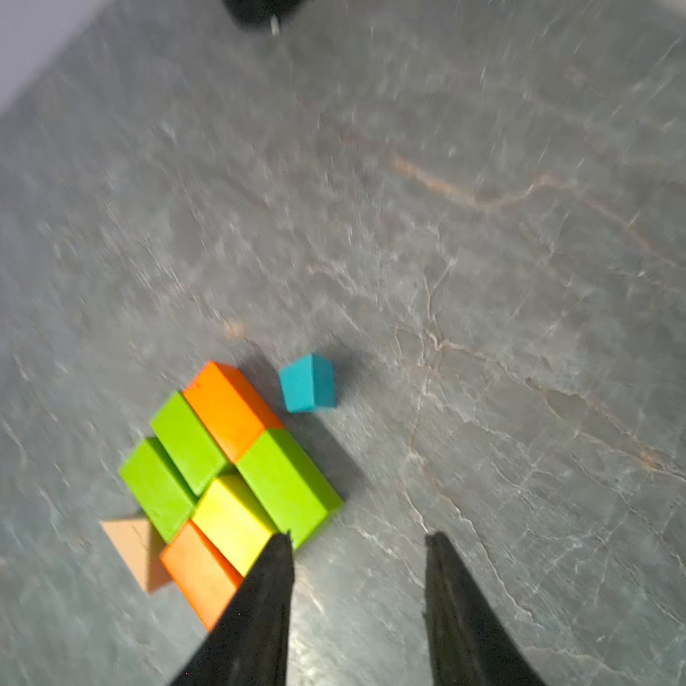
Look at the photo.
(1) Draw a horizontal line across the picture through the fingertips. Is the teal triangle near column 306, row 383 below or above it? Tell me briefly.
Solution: The teal triangle near column 306, row 383 appears above the fingertips in the picture.
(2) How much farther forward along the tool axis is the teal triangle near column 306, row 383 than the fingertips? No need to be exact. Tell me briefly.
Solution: 14 centimetres ahead.
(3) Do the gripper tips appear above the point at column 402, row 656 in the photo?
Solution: Yes.
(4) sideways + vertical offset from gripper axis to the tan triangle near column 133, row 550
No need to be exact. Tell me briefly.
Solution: Move 14 centimetres to the left and 14 centimetres down.
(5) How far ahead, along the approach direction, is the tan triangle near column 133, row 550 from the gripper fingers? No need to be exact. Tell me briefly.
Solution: About 10 centimetres, forward only.
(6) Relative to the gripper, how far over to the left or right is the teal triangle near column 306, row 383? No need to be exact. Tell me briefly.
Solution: Something like 3 centimetres to the left.
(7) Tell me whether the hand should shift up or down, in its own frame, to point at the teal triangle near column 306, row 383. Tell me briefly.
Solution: It's down in the gripper's frame.
